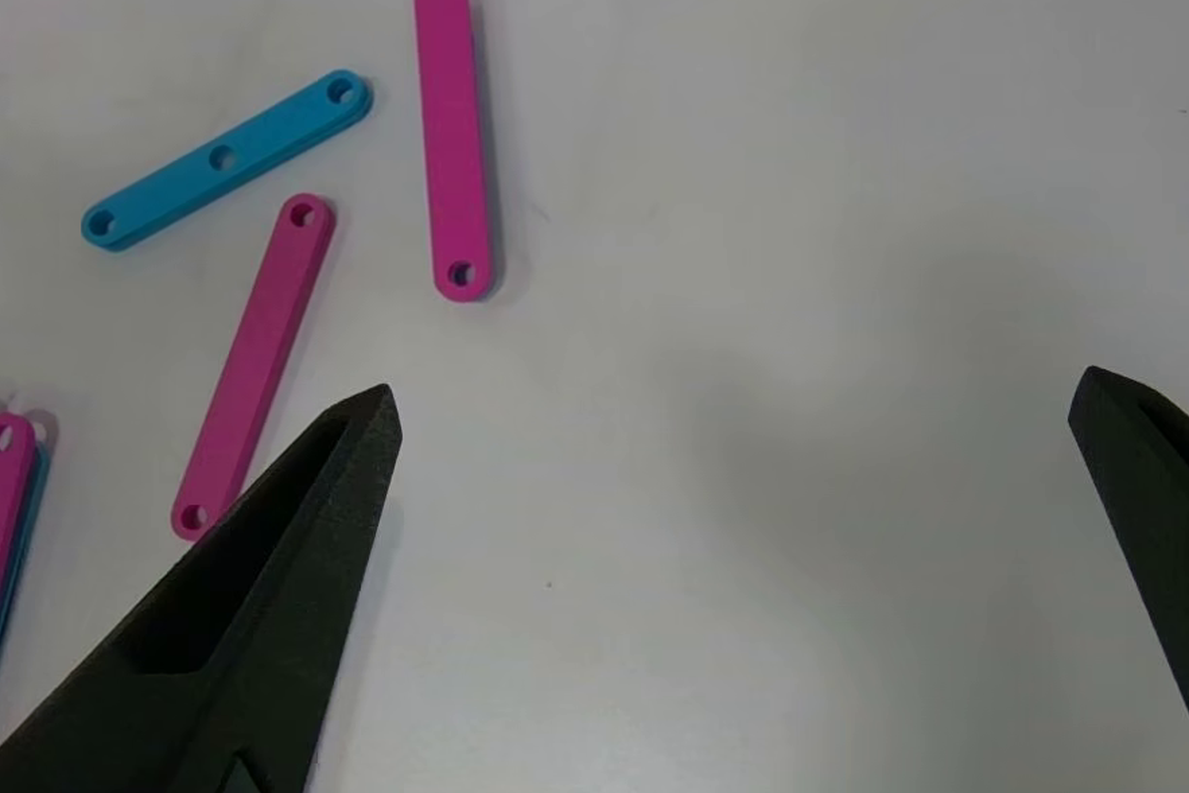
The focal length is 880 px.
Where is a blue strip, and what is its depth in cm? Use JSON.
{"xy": [330, 104], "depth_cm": 31.8}
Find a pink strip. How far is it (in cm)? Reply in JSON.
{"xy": [216, 471], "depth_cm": 30.1}
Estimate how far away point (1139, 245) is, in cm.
28.7
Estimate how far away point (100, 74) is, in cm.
34.2
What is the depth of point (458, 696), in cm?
28.4
